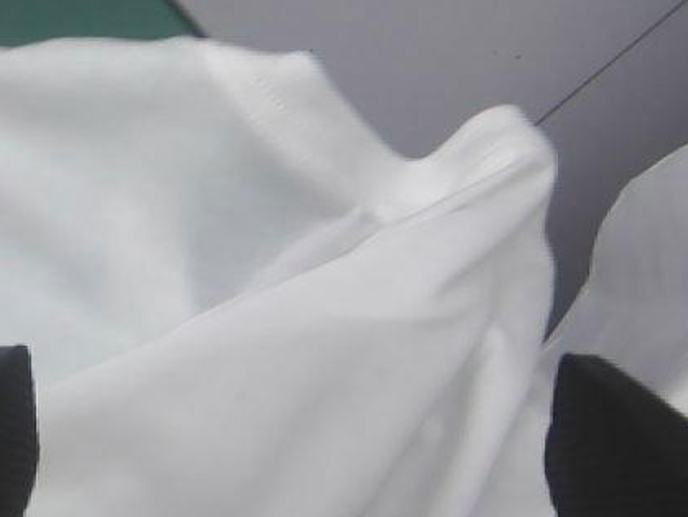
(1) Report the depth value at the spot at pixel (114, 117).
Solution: 26.5 cm.
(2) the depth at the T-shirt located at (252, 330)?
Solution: 25.2 cm.
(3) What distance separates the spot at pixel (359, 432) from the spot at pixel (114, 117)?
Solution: 12.9 cm.
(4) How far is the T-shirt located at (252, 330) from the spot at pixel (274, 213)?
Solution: 4.7 cm.
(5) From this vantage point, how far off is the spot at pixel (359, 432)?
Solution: 25.9 cm.
